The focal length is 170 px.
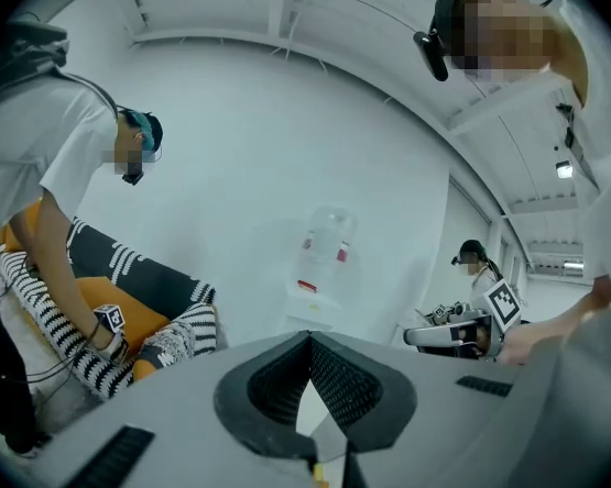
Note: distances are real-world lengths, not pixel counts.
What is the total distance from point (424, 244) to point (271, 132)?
151.8cm

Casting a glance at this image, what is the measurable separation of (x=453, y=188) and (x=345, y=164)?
1367 millimetres

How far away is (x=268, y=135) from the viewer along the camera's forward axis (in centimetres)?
104.6

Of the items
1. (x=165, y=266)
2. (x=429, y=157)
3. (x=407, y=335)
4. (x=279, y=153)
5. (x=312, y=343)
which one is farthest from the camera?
(x=429, y=157)

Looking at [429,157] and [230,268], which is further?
[429,157]

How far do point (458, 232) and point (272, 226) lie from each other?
194.0cm

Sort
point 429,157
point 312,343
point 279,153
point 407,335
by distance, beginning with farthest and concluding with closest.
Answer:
point 429,157 > point 279,153 > point 407,335 > point 312,343

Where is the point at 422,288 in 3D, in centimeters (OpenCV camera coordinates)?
(103.5, 38.4, 125.0)

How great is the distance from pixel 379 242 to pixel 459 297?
1394 mm

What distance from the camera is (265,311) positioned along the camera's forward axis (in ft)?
3.28

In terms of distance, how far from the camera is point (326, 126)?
3.700 feet

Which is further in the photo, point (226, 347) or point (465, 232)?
point (465, 232)

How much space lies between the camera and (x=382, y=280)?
115.6 centimetres

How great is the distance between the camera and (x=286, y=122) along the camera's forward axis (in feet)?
3.53

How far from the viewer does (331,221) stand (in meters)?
0.84

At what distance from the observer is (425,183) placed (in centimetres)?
129.0

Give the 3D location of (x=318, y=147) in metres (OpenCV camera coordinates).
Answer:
(0.091, -0.694, 1.109)

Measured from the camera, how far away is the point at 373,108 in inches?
47.44

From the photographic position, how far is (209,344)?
27.42 inches

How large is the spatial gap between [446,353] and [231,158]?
1.29 m

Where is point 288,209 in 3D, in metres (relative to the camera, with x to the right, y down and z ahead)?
(-0.106, -0.223, 1.053)

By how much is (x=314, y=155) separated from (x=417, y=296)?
142.1cm

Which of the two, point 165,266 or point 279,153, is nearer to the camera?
point 165,266
